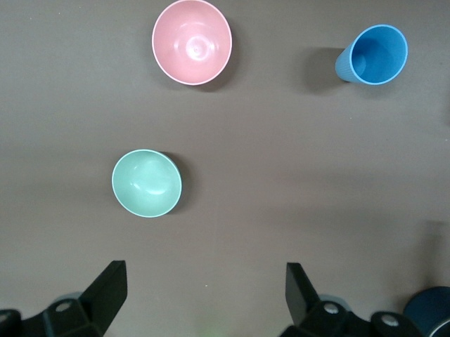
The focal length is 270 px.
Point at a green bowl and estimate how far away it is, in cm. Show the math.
Position in the image: (145, 182)
Edges: (112, 183), (181, 183)
Size in the image = 181 − 112 = 69 px
Real size ≈ 13.3 cm
Distance = focal length × real size / size in the image = 270 × 13.3 / 69 = 52.0 cm
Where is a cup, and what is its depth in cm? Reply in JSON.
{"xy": [375, 55], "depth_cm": 45.8}
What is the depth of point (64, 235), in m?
0.612
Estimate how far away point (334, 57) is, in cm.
49.6
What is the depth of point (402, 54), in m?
0.398
